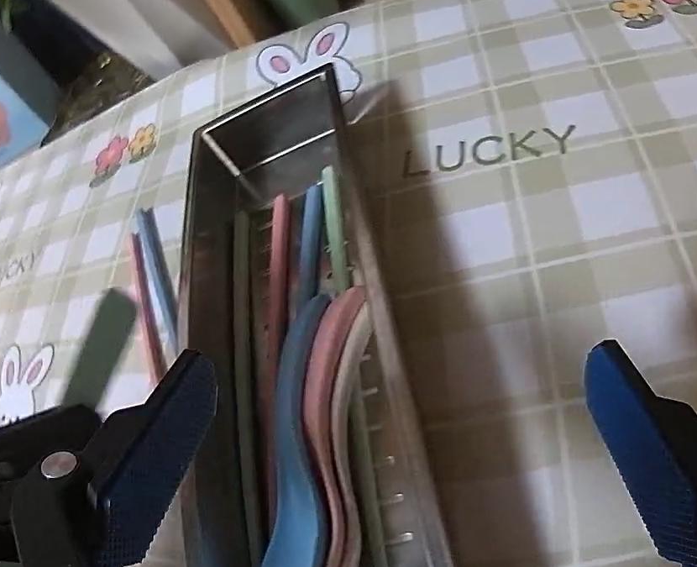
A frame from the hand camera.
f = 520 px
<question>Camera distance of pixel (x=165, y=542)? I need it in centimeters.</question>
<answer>Around 21.7 centimeters.</answer>
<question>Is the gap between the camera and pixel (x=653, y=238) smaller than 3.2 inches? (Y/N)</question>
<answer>N</answer>
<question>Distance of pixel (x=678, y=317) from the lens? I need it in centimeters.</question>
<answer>Roughly 17.4 centimeters from the viewpoint.</answer>
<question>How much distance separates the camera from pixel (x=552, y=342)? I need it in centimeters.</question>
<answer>It's roughly 19.2 centimeters from the lens.</answer>
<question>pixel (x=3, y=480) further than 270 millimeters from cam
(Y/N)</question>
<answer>N</answer>
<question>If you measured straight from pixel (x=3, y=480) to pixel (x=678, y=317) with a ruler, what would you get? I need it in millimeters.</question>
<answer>Approximately 241 millimeters.</answer>
